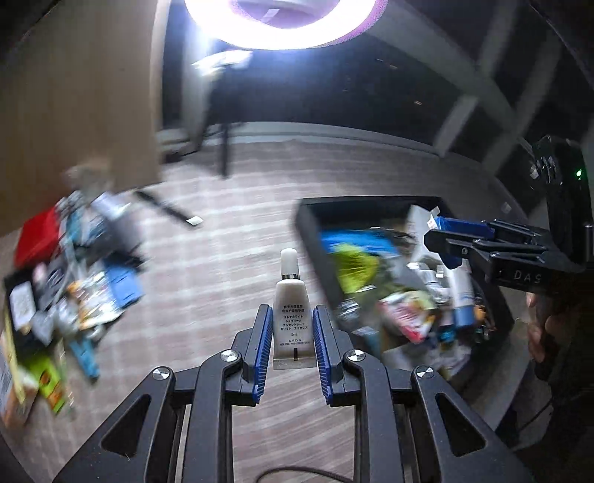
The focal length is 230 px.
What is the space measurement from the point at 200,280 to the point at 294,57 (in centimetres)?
47.6

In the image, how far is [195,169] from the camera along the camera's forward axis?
14.09 inches

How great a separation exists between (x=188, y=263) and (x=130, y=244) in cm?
8.2

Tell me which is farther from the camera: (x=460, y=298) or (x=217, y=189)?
(x=217, y=189)

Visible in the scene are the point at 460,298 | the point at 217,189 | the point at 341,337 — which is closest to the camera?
the point at 341,337

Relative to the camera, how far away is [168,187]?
0.321m

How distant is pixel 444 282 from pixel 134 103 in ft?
1.713

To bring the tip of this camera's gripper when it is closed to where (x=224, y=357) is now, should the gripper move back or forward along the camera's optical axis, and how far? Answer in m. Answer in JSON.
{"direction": "back", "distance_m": 0.057}

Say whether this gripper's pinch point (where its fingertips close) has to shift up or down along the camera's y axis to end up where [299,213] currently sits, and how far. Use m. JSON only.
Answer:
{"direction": "up", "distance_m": 0.084}

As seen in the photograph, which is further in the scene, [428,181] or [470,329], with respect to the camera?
[428,181]

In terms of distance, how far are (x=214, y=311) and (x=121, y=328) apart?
11.5 centimetres

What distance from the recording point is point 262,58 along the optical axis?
0.342m

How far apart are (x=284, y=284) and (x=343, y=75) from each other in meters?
0.557

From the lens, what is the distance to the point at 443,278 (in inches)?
11.22

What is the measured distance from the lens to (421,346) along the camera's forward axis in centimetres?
22.9

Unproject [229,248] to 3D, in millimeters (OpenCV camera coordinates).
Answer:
(-84, -3, 284)

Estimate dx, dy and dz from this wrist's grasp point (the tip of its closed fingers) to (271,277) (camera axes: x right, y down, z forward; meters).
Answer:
(-0.028, -0.002, 0.144)

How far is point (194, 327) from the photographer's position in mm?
217

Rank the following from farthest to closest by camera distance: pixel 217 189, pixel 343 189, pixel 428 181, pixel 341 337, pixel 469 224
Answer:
pixel 428 181
pixel 343 189
pixel 217 189
pixel 469 224
pixel 341 337

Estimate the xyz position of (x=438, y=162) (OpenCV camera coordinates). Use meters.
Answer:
(0.562, -0.343, 0.715)

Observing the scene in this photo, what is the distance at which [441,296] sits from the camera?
0.851 ft

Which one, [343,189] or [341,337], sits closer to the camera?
[341,337]

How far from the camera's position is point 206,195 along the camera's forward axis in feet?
1.078

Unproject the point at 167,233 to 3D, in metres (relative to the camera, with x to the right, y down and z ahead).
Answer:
(-0.171, -0.023, 0.274)

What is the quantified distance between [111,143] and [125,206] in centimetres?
14.3

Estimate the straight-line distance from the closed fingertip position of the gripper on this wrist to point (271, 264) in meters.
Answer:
0.158

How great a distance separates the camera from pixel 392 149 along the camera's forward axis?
2.055ft
